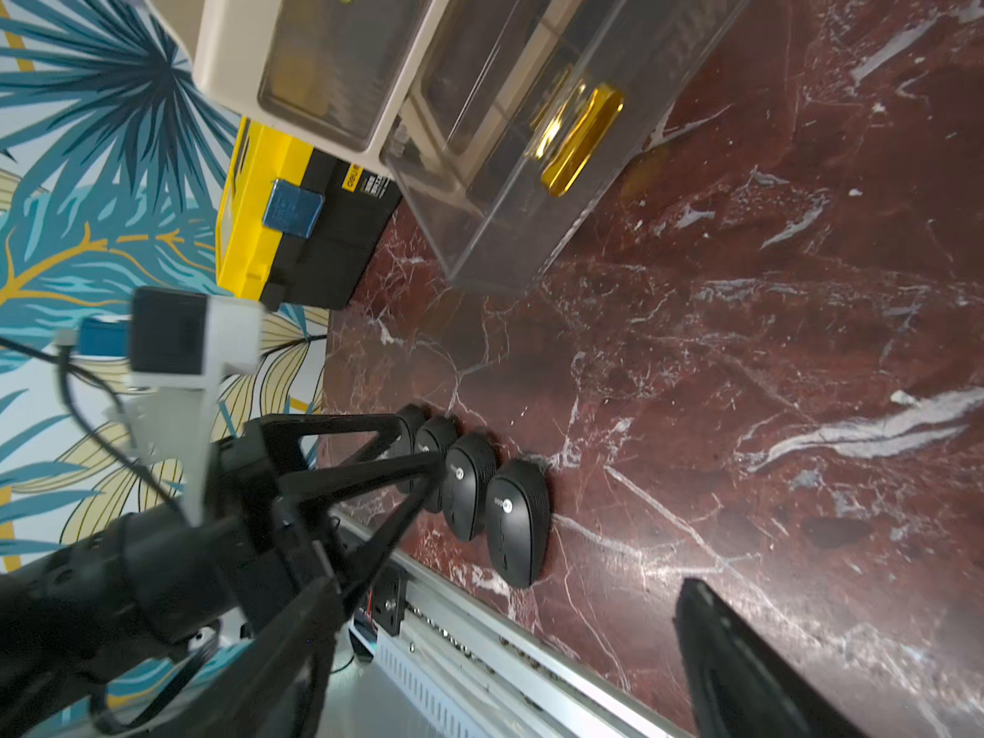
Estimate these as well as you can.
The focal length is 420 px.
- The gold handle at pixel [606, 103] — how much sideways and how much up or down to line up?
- 0.044 metres right, 0.102 metres up
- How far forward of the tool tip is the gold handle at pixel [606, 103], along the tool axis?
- Approximately 0.151 metres
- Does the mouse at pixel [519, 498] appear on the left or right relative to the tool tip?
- Right
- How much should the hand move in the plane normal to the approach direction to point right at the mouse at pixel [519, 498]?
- 0.012 metres right, 0.152 metres down
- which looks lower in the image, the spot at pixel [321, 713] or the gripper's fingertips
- The spot at pixel [321, 713]
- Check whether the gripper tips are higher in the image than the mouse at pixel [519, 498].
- No
